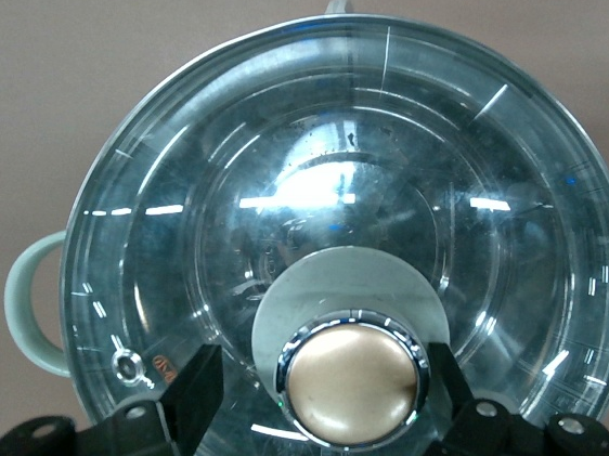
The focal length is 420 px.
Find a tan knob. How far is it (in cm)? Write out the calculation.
Pixel: (349, 387)
Opposite edges: (285, 379), (417, 388)
Apparent size = √((417 − 285)² + (388 − 379)²) = 132 px
Physical size ≈ 3.9 cm
Distance = focal length × physical size ÷ apparent size = 420 × 3.9 ÷ 132 = 12.4 cm
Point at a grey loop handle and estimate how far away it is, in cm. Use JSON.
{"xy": [22, 305], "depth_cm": 19.4}
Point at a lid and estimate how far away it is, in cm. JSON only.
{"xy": [347, 176], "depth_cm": 19.1}
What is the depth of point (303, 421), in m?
0.125
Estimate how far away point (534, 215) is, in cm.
18.5
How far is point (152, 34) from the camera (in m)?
0.293
